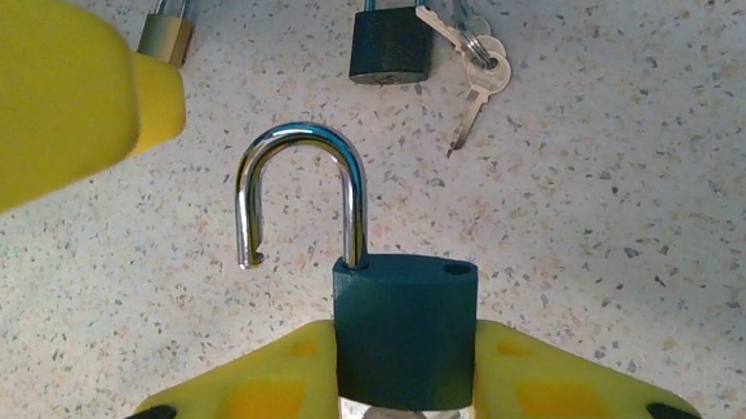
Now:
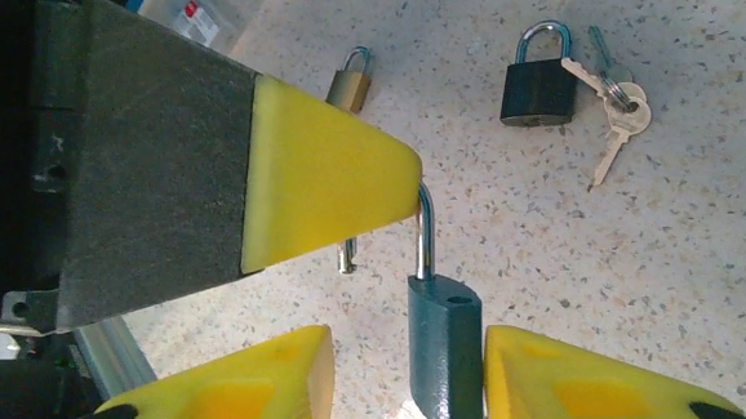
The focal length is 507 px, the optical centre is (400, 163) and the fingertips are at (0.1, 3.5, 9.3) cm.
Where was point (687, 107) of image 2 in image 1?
[546, 64]
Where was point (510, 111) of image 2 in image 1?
[360, 67]
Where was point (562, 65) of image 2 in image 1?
[416, 14]
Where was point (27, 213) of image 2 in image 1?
out of view
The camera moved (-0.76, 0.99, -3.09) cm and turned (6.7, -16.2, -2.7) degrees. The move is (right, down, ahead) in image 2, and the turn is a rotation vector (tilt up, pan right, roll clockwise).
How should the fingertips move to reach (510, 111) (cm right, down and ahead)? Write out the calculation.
Same point in image 1: (360, 67)
Lens distortion: small
With the camera's turn undone = (360, 67) rotated by (-6.7, 16.2, 2.7) degrees = (508, 128)
Disparity in y = 128 - 111 = 17 px
Pixels from centre = 128 - 163 = -35 px
Depth = (focal length * move down - pixels from centre * move ahead) / disparity = (507 * 0.99 - (-35) * (-3.09)) / 17 = (501.93 - 108.15) / 17 = 393.78 / 17 = 23.2 cm
Right of the camera = (x - centre x) * depth / focal length = (510 - 400) * 23.2 / 507 = 5.0 cm
Down from the camera = (y - centre y) * depth / focal length = (111 - 163) * 23.2 / 507 = -2.4 cm
Offset = (right, down, depth) - fingertips = (5.0, -2.4, 23.2) - (0.1, 3.5, 9.3) = (4.9, -5.9, 13.9) cm
Is that point where the fingertips would close? no
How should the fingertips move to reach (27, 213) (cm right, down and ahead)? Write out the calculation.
Same point in image 1: out of view, so can't triangulate
Depth by eye: about 9.0 cm
Right of the camera = (x - centre x) * depth / focal length = (27 - 400) * 9.0 / 507 = -6.6 cm
Down from the camera = (y - centre y) * depth / focal length = (213 - 163) * 9.0 / 507 = 0.9 cm
Offset = (right, down, depth) - fingertips = (-6.6, 0.9, 9.0) - (0.1, 3.5, 9.3) = (-6.7, -2.6, -0.3) cm
Is that point where the fingertips would close? no
